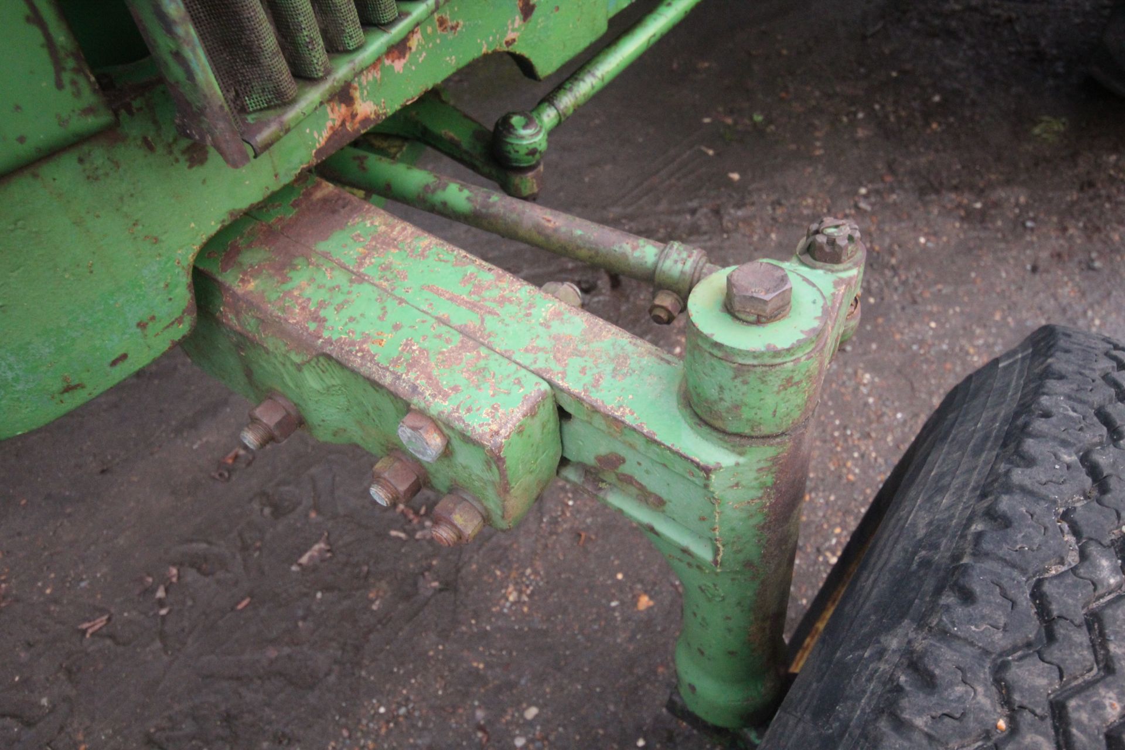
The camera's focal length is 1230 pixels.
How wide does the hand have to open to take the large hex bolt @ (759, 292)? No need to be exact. Approx. 34 mm
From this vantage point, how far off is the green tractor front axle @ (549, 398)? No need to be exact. Approx. 712 mm
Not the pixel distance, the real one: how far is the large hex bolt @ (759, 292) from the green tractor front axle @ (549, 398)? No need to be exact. Approx. 145 mm
